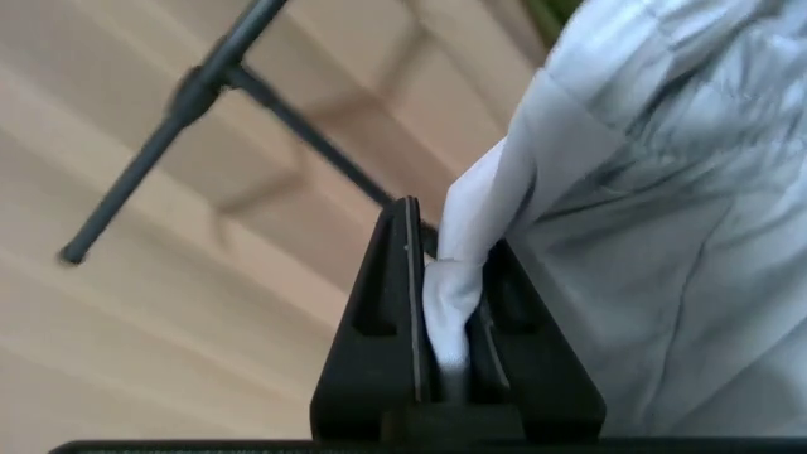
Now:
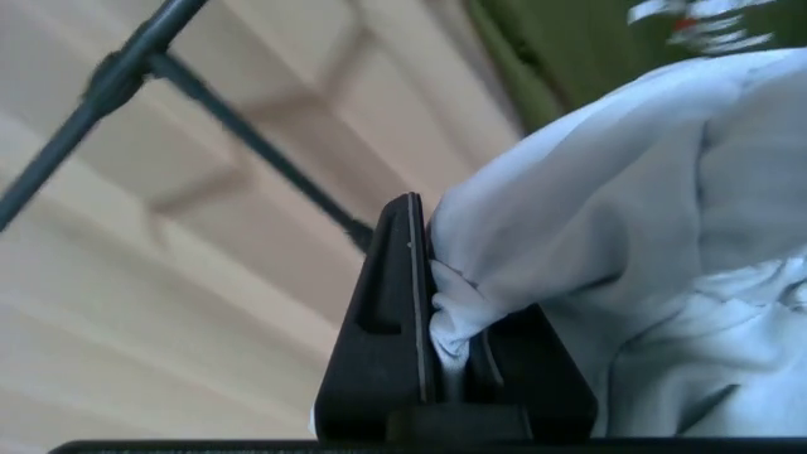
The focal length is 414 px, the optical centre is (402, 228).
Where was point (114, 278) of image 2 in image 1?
[189, 277]
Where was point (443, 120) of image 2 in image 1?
[500, 115]
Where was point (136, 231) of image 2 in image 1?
[208, 233]
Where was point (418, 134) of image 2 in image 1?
[474, 131]
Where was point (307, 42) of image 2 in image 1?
[364, 45]
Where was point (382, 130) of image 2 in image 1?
[438, 128]
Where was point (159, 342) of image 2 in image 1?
[229, 338]
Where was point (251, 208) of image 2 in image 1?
[312, 209]
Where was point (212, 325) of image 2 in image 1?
[277, 323]
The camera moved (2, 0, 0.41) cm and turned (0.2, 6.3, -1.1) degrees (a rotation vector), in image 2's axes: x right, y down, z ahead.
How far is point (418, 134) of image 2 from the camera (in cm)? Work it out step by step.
Match in image 1: (474, 131)
Lens distortion: small
Without the rotation = (474, 131) rotated by (-0.2, -6.3, 1.1) degrees = (430, 135)
Shift in x = 430 - 418 = 12 px
Pixels from centre = 430 - 402 = 28 px
Depth = (focal length · move right - pixels from centre · move ahead) / shift = (414 · 2 - 28 · 0.41) / 12 = (828 - 11.48) / 12 = 816.52 / 12 = 68.0 cm
